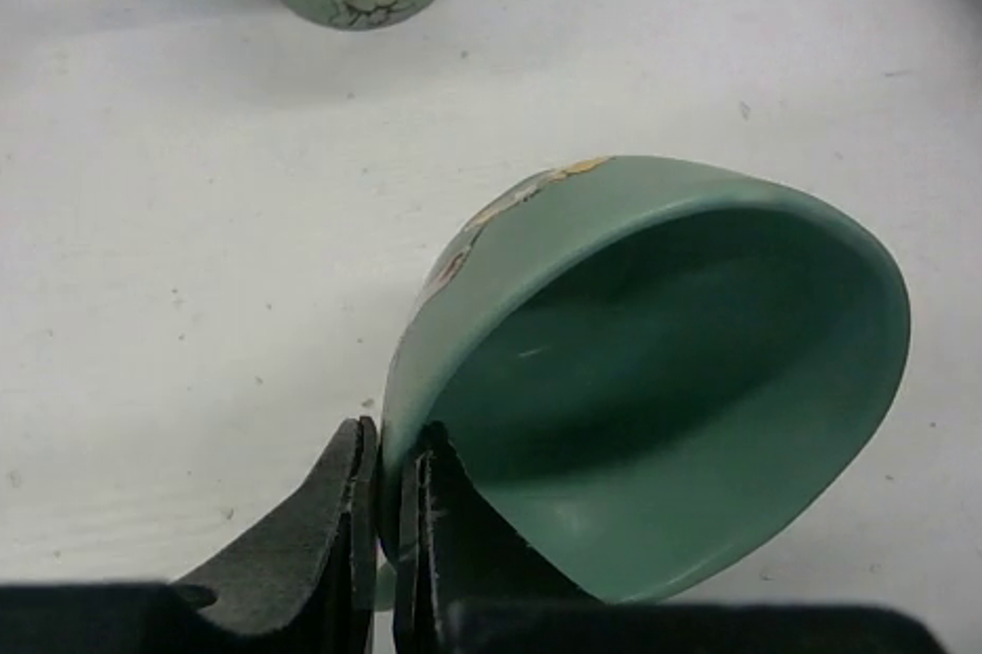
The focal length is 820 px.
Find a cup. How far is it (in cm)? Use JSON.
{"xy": [655, 350], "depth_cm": 16.7}
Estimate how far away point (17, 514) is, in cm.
22.3
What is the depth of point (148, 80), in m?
0.280
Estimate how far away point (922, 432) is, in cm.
24.6
